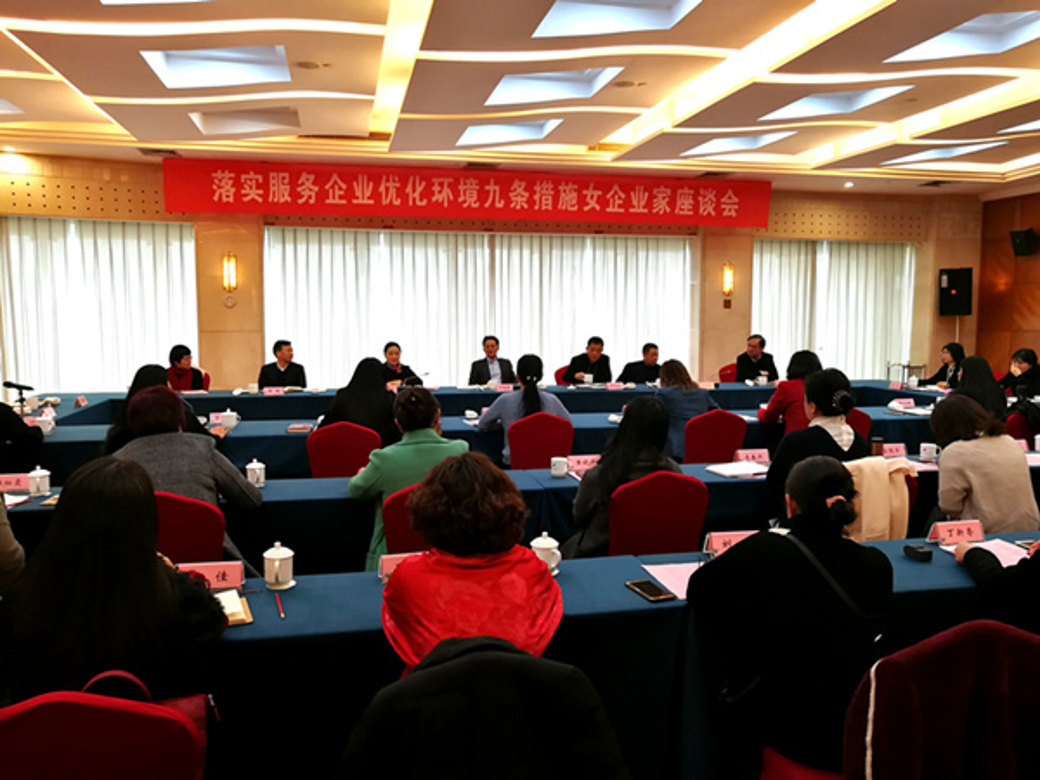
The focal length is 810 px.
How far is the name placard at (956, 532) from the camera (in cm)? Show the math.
Endpoints: (927, 536), (984, 533)
Real size ≈ 20.5 cm
Size in pixels = sqrt((984 - 927)^2 + (536 - 533)^2) = 57 px
Depth = focal length * real size / size in pixels = 810 * 20.5 / 57 = 291.3 cm
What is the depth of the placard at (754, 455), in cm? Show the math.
Endpoints: (735, 453), (769, 458)
Real size ≈ 19.4 cm
Size in pixels = sqrt((769 - 735)^2 + (458 - 453)^2) = 34 px
Depth = focal length * real size / size in pixels = 810 * 19.4 / 34 = 462.2 cm
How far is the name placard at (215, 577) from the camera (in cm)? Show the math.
Endpoints: (179, 571), (243, 567)
Real size ≈ 19.2 cm
Size in pixels = sqrt((243 - 179)^2 + (571 - 567)^2) = 64 px
Depth = focal length * real size / size in pixels = 810 * 19.2 / 64 = 243.0 cm
